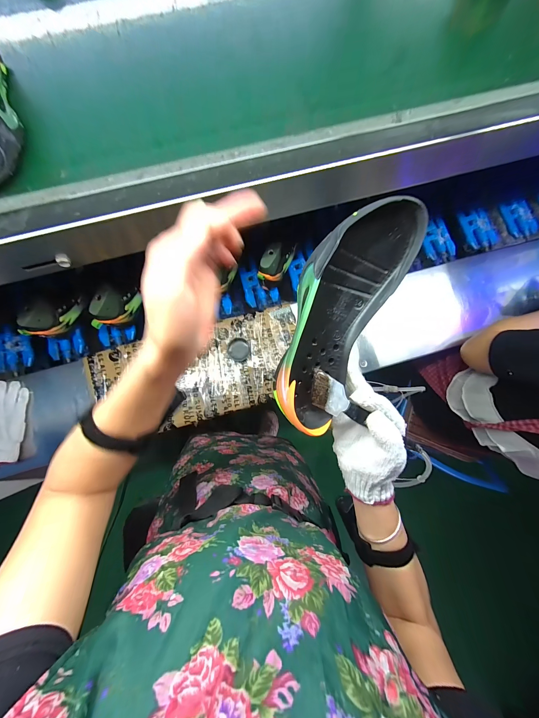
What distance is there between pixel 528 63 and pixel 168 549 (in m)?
0.81

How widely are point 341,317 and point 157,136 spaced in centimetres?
32.7

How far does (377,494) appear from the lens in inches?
12.38

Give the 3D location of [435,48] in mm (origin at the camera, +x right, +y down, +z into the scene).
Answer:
(242, -451, 365)

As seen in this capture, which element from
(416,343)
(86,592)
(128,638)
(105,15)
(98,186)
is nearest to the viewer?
(128,638)

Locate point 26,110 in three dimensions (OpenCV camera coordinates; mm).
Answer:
(-309, -317, 321)

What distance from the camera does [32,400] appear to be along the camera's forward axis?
0.64 meters

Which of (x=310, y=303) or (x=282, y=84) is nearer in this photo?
(x=310, y=303)

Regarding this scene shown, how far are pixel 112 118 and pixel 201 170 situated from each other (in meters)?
0.14

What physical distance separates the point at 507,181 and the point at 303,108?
2.652 ft

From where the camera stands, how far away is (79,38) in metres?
0.34

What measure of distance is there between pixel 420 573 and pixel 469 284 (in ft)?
4.72

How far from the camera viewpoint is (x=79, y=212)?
299 millimetres

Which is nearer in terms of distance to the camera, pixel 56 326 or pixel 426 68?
pixel 426 68

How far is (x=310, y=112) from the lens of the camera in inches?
13.20

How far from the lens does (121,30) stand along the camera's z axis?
340mm

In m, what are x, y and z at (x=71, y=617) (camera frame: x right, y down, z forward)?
(-0.160, 0.210, 0.204)

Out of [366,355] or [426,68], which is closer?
[426,68]

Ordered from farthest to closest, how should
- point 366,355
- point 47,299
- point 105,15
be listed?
point 366,355, point 47,299, point 105,15

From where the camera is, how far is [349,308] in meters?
0.28

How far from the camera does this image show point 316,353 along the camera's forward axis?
10.99 inches

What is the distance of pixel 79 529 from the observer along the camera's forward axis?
0.24 m

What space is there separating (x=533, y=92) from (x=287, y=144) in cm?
34.3
